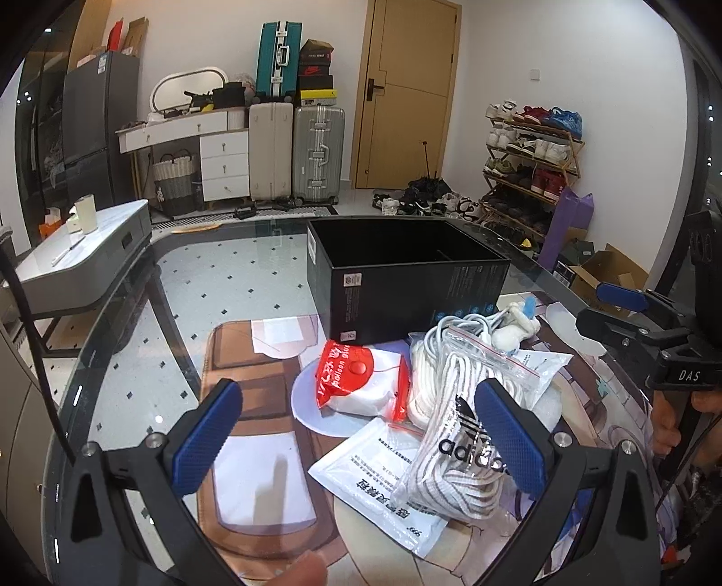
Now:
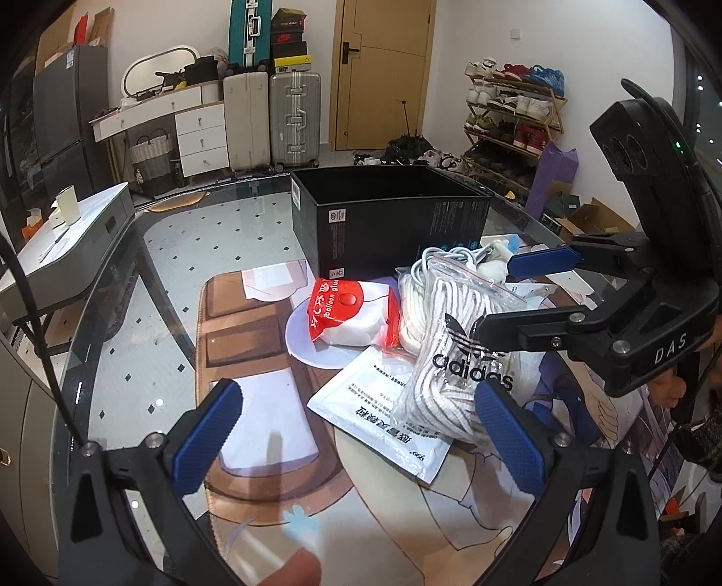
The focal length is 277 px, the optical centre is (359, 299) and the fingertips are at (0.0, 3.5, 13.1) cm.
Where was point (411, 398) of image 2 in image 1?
[414, 480]
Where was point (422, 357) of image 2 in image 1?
[429, 436]
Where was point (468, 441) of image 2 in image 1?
[465, 520]
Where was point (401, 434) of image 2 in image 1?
[400, 509]
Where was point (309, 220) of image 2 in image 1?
[324, 279]
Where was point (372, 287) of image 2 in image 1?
[383, 356]
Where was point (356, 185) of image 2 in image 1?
[374, 239]
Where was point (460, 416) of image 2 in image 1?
[460, 500]
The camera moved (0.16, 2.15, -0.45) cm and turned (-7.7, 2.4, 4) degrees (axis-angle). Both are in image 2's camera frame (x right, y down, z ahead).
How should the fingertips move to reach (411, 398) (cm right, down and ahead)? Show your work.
In image 1: (414, 480)
Lens distortion: too large to triangulate
Estimated depth ~ 12.5 cm
Right of the camera ~ 2.5 cm
Down from the camera ~ 4.7 cm
From the fingertips = (right, down, depth) - fingertips = (2.5, 4.7, 12.5) - (0.0, 3.5, 13.1) = (2.5, 1.2, -0.6) cm
Is that point where the fingertips would close? maybe
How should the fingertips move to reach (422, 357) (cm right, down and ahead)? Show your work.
In image 1: (429, 436)
Lens distortion: too large to triangulate
Estimated depth ~ 13.7 cm
Right of the camera ~ 3.2 cm
Down from the camera ~ 3.0 cm
From the fingertips = (right, down, depth) - fingertips = (3.2, 3.0, 13.7) - (0.0, 3.5, 13.1) = (3.2, -0.5, 0.6) cm
Is that point where the fingertips would close? maybe
